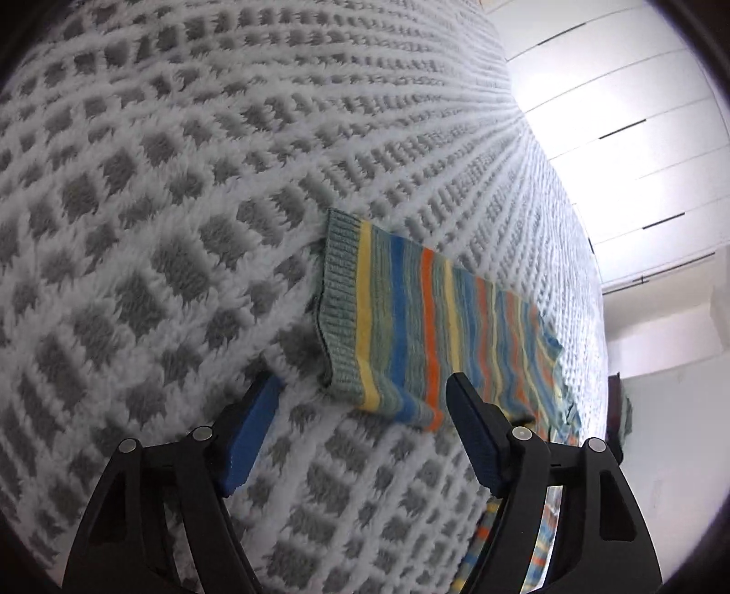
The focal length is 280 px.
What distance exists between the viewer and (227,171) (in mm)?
112

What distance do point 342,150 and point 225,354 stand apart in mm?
145

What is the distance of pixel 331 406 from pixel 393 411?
0.036 metres

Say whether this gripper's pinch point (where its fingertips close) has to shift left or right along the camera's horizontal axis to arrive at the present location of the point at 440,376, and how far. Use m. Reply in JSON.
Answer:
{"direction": "right", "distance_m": 0.051}

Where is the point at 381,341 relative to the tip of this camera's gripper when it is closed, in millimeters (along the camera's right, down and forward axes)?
(11, -14, 15)

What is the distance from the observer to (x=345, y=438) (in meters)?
0.119

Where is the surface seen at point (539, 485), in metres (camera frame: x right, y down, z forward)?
(0.043, 0.044, 0.047)

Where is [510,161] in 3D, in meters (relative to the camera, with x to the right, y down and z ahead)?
(0.326, -0.308, 0.500)

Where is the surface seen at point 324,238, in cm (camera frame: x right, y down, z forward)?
(-1.9, -3.3, 14.1)

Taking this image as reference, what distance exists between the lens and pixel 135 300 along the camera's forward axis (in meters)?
0.075

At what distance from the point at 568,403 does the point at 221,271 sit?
0.581m

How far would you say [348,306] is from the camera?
0.140 meters

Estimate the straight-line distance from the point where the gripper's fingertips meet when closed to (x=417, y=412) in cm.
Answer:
4.5

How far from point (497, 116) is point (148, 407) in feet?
2.909

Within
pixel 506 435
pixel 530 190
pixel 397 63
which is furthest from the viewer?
pixel 530 190

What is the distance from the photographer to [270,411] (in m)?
0.093

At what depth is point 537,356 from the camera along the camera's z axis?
32.3cm

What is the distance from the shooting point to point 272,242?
0.121 meters

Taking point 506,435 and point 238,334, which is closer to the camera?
point 506,435

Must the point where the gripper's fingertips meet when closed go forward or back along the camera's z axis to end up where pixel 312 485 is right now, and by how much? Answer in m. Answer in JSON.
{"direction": "back", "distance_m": 0.032}

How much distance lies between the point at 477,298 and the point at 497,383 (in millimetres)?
83

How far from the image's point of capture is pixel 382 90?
0.220 m

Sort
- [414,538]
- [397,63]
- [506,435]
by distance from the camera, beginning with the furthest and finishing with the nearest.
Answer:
[397,63], [414,538], [506,435]

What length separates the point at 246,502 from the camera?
3.01 inches

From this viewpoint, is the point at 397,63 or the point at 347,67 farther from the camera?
the point at 397,63

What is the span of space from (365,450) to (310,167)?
153 mm

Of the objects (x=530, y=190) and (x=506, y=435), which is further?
(x=530, y=190)
